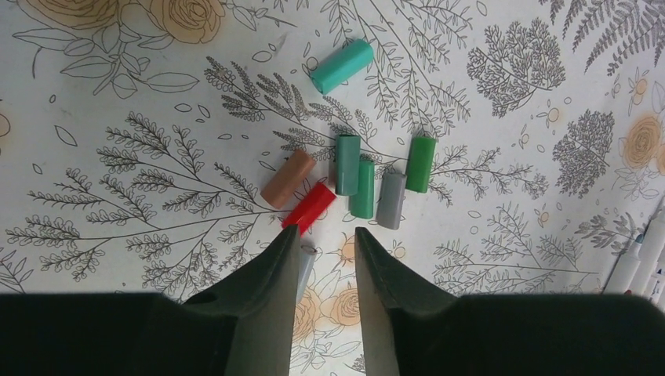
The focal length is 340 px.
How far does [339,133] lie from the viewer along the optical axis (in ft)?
0.571

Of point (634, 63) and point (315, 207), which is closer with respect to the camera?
point (315, 207)

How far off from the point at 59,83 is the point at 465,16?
192 mm

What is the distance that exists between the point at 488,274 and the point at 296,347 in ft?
0.463

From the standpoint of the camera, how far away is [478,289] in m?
0.237

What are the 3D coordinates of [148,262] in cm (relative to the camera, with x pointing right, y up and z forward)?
(-8.9, -3.4, 16.0)

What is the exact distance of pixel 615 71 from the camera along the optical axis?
8.85 inches

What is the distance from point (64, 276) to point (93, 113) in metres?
0.075

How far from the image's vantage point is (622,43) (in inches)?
8.67

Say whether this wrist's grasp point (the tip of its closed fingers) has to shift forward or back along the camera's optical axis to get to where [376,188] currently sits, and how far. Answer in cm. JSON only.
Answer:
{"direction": "forward", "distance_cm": 4.1}

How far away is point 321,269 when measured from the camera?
0.630ft

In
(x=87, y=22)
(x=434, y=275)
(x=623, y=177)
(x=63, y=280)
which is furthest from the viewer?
(x=623, y=177)

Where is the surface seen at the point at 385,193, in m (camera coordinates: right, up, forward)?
(0.028, -0.001, 0.188)

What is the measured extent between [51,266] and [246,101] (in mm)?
114

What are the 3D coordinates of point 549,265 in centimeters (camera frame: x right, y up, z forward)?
(16.4, -5.6, 25.5)

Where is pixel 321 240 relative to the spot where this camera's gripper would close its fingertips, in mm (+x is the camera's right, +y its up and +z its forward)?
(-5, -8, 38)

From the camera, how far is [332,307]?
201mm

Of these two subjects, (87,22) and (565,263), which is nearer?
(87,22)

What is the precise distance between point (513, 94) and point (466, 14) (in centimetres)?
5.7

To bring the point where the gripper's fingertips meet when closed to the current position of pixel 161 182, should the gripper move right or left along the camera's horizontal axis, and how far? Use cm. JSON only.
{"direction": "left", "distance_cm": 7.7}

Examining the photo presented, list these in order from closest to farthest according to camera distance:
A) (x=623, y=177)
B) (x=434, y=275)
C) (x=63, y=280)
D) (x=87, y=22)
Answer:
(x=87, y=22) → (x=63, y=280) → (x=434, y=275) → (x=623, y=177)

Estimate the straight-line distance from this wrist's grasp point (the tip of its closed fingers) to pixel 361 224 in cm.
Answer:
4.7

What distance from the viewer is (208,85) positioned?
0.149 metres

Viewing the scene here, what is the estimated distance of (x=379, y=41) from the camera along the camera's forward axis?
6.62 inches

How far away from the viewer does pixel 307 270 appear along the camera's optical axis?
178 mm

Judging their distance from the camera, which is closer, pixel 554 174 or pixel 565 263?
pixel 554 174

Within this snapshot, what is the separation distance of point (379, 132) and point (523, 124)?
10.0 cm
